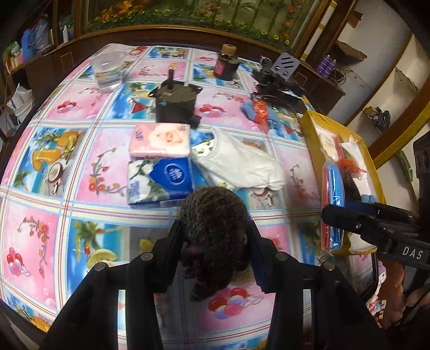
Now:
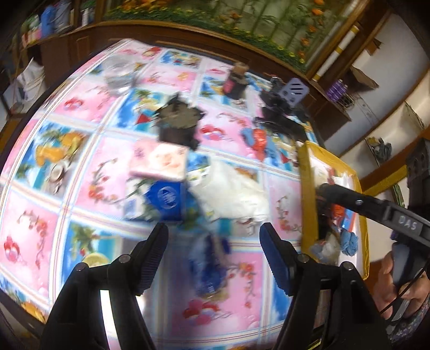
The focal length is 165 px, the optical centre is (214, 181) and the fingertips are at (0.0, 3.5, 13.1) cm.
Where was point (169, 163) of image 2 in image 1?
[171, 140]
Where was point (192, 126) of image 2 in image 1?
[191, 100]
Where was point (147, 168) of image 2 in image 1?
[148, 148]
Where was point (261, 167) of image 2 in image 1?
[267, 138]
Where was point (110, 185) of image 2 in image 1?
[111, 174]
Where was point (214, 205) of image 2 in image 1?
[226, 175]
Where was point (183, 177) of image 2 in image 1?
[188, 152]
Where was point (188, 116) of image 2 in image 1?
[186, 92]
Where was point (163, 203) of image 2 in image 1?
[169, 180]
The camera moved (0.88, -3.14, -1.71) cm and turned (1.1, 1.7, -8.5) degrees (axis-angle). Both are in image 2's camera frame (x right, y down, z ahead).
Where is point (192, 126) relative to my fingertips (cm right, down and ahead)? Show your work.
In image 1: (191, 100)
Lens distortion: too large to triangulate
Depth by eye ≈ 21.7 cm
Right of the camera ≈ -3.1 cm
Down from the camera ≈ -7.5 cm
From the fingertips = (right, down, depth) - fingertips = (-3.1, -7.5, 21.7) - (0.0, 3.5, 13.1) = (-3.1, -11.0, 8.6) cm
Between the fingers? no
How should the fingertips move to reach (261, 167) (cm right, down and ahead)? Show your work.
In image 1: (267, 138)
Lens distortion: too large to triangulate
Depth by eye ≈ 30.7 cm
Right of the camera ≈ 9.0 cm
Down from the camera ≈ -2.7 cm
From the fingertips = (right, down, depth) - fingertips = (9.0, -2.7, 30.7) - (0.0, 3.5, 13.1) = (9.0, -6.2, 17.6) cm
Between the fingers? no
